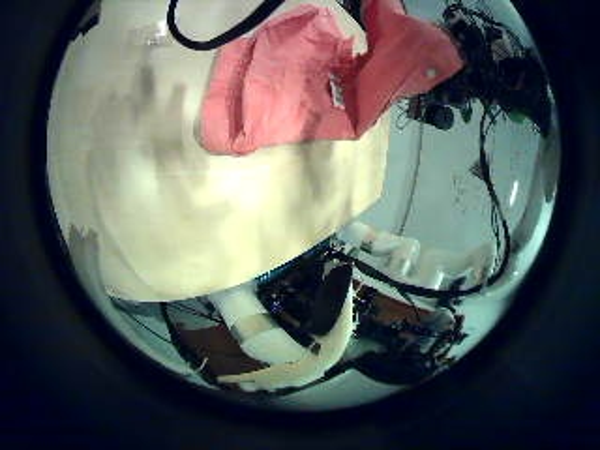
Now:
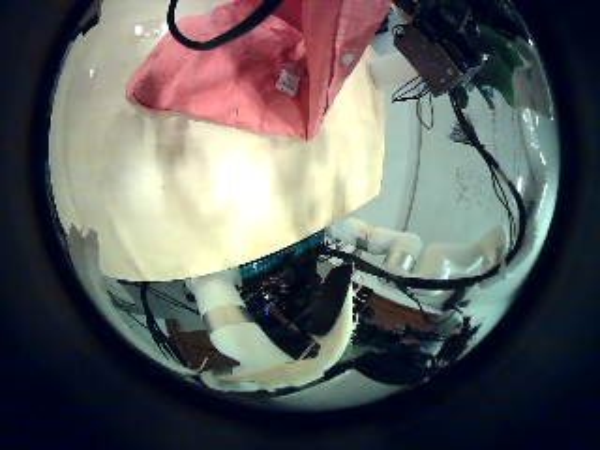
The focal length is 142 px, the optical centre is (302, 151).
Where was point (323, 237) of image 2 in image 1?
[329, 240]
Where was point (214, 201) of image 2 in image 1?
[238, 225]
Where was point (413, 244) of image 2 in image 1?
[412, 249]
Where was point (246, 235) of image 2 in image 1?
[266, 250]
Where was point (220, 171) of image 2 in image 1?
[243, 197]
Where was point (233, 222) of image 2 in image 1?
[255, 240]
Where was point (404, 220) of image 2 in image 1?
[402, 220]
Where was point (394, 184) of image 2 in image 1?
[394, 184]
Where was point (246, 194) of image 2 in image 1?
[267, 214]
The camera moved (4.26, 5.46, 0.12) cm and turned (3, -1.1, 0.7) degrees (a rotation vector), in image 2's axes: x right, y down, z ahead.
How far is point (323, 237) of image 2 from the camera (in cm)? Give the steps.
In image 1: (329, 240)
Lens distortion: too large to triangulate
Depth ≈ 47.4 cm
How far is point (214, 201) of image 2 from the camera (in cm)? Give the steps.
In image 1: (238, 225)
Lens distortion: too large to triangulate
Depth ≈ 20.4 cm
